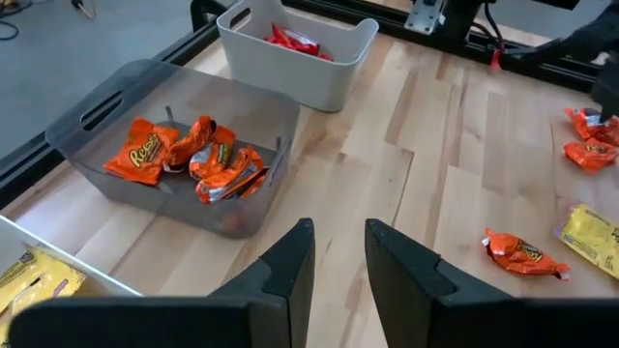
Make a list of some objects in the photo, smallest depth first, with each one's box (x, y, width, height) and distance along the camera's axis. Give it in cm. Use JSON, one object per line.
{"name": "white plastic bin", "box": [0, 216, 142, 81], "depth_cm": 22.6}
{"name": "yellow candy package", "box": [0, 247, 85, 69], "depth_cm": 23.0}
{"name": "orange candy package", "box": [483, 229, 87, 51], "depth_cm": 30.6}
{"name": "gray translucent plastic bin", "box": [45, 60, 254, 178], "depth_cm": 30.7}
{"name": "orange candy package", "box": [234, 167, 34, 31], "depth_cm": 32.0}
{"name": "orange candy package", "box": [103, 118, 77, 68], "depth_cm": 32.6}
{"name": "orange candy package", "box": [195, 147, 69, 57], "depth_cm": 32.7}
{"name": "orange candy package", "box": [163, 116, 54, 57], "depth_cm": 33.8}
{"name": "yellow candy package", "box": [555, 203, 64, 75], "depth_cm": 33.8}
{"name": "orange candy package", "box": [190, 126, 46, 55], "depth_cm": 34.3}
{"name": "white plastic bin", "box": [217, 0, 161, 112], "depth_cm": 39.6}
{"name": "orange candy package", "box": [564, 138, 53, 35], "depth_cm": 39.7}
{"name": "red candy package", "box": [264, 23, 69, 39], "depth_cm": 48.5}

